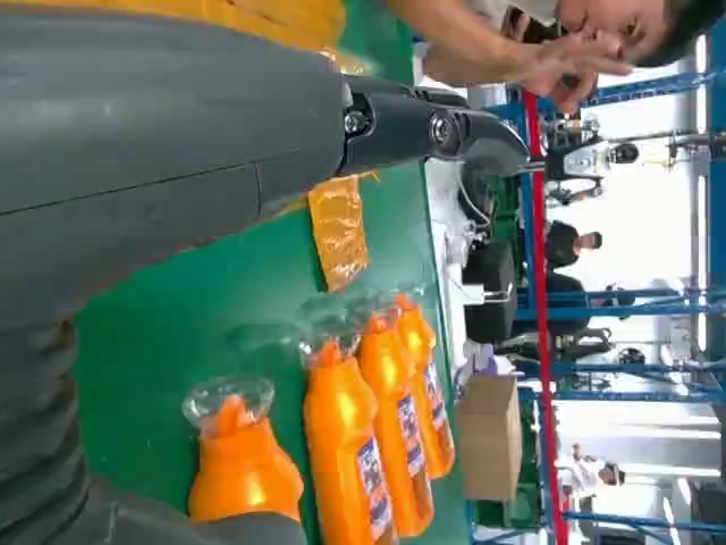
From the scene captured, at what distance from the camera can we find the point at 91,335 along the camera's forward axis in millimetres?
303

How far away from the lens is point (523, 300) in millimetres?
2968

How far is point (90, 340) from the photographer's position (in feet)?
0.994

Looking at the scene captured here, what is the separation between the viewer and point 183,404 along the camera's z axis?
364 millimetres

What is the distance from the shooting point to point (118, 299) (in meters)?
0.322
